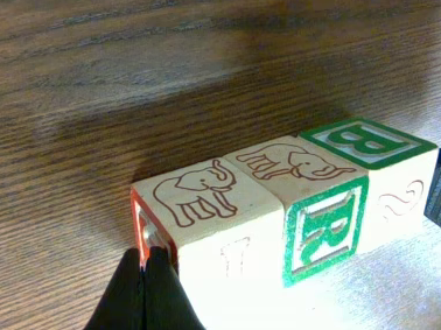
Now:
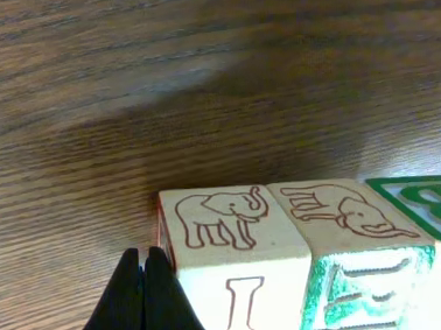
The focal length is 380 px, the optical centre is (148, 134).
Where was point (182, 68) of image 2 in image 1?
[77, 59]
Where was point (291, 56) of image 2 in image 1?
[197, 41]
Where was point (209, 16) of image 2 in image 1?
[100, 3]
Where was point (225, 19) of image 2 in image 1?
[119, 5]
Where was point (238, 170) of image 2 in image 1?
[155, 162]
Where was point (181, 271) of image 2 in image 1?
moved
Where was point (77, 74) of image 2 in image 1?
out of view
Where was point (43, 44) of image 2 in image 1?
out of view
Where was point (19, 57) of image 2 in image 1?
out of view
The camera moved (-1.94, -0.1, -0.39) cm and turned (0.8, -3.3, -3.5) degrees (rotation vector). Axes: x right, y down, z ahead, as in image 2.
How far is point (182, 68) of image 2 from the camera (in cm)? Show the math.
In image 1: (77, 59)
Lens distortion: small
Corrected for the turn = (77, 59) rotated by (-0.8, 3.3, 3.5) degrees = (104, 62)
Parallax in x = 104 - 182 = -78 px
Pixels from centre = 104 - 148 = -44 px
Depth = (focal length * move right - pixels from centre * move ahead) / parallax = (380 * (-1.94) - (-44) * (-0.39)) / (-78) = (-737.2 - 17.16) / (-78) = -754.36 / (-78) = 9.7 cm
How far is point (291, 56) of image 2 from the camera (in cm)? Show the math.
In image 1: (197, 41)
Lens distortion: small
Corrected for the turn = (197, 41) rotated by (-0.8, 3.3, 3.5) degrees = (225, 50)
Parallax in x = 225 - 291 = -66 px
Pixels from centre = 225 - 148 = 77 px
Depth = (focal length * move right - pixels from centre * move ahead) / parallax = (380 * (-1.94) - 77 * (-0.39)) / (-66) = (-737.2 - (-30.03)) / (-66) = -707.17 / (-66) = 10.7 cm
